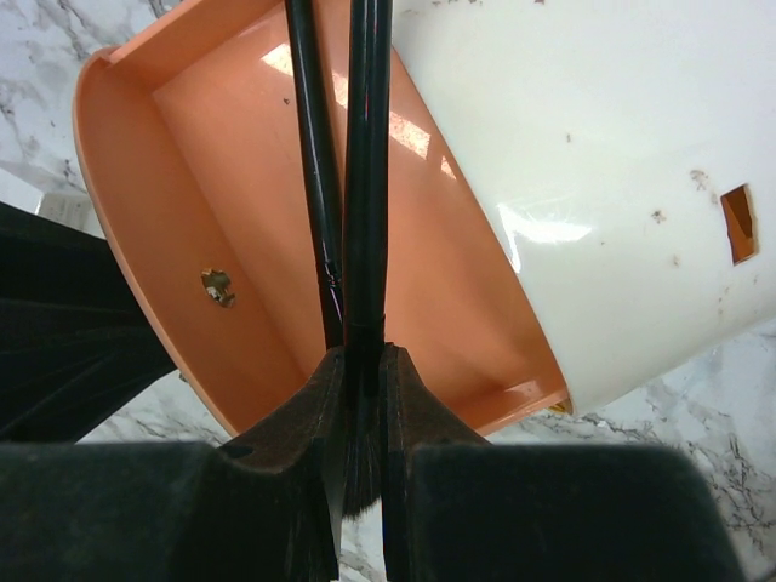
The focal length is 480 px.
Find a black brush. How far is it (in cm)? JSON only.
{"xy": [361, 376], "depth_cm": 13.4}
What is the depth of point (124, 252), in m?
0.135
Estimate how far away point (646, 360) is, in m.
0.143
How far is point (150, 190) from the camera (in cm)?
16.6
